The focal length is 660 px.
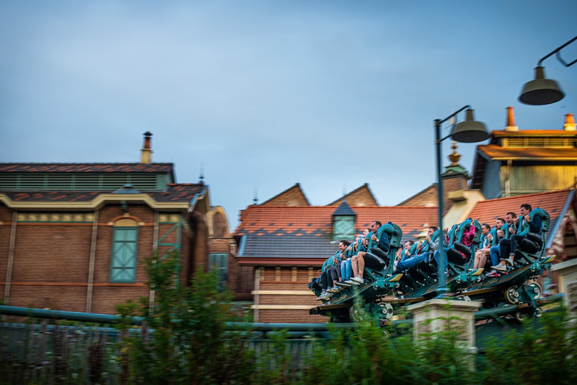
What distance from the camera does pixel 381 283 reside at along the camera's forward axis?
1602 centimetres

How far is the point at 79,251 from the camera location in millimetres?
23688

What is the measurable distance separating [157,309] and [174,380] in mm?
723

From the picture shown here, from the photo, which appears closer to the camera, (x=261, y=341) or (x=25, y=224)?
(x=261, y=341)

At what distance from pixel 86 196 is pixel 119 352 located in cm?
1927

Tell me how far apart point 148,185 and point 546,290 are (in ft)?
49.4

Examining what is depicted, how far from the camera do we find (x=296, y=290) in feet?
80.6

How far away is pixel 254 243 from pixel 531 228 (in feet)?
40.8

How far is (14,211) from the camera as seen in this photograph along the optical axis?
23969 mm

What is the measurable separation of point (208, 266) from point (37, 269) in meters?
6.60

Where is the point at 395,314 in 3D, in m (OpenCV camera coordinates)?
(2.49, 2.83, 15.26)

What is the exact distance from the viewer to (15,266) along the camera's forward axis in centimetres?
2372

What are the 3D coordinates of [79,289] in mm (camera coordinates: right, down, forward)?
(-7417, 3447, 23344)

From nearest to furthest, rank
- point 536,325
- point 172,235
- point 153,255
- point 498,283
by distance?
point 153,255
point 536,325
point 498,283
point 172,235

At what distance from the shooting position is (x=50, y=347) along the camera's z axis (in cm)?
711

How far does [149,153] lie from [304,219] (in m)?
7.51

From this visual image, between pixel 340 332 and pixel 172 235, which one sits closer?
pixel 340 332

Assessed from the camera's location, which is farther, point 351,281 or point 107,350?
point 351,281

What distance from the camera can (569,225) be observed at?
24.7 m

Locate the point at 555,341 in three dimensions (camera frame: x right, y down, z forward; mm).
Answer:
(2673, 1494, 6562)

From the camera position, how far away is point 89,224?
78.3ft

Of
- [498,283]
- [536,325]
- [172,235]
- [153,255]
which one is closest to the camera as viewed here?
[153,255]

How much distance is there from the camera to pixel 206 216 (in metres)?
29.6
